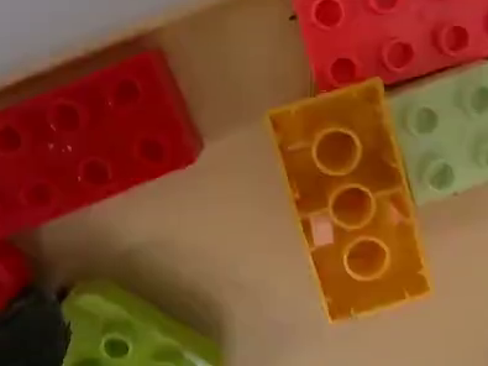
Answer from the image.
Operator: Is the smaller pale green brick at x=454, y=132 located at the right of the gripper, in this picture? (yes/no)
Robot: Yes.
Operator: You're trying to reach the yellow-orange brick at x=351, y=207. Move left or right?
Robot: Right.
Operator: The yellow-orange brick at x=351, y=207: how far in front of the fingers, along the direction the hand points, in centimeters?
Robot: Approx. 4 cm.
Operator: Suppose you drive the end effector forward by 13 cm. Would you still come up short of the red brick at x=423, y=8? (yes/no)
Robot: No.
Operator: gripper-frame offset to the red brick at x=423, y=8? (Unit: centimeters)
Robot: 3 cm to the right, then 5 cm up, then 7 cm forward.
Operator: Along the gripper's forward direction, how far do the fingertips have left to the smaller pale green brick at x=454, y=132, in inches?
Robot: Approx. 2 in.
